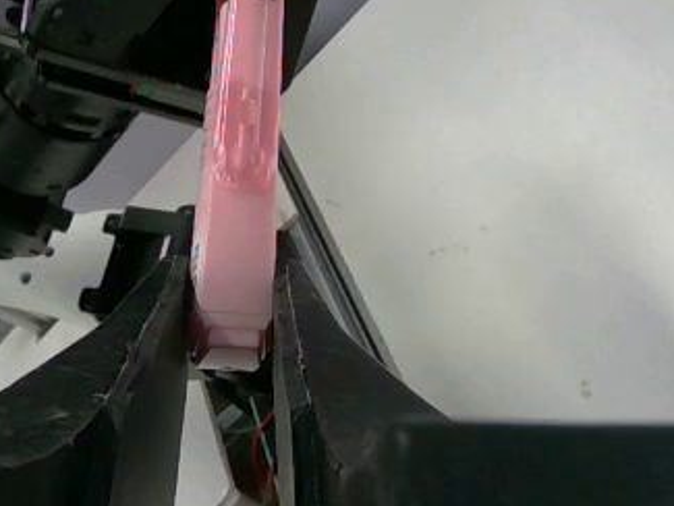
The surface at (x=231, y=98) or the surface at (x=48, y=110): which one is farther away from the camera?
I think the surface at (x=48, y=110).

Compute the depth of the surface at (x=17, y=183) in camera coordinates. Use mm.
I'd say 298 mm.

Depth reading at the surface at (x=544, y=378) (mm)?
Its depth is about 420 mm.

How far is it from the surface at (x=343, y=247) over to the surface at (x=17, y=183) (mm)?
approx 293 mm

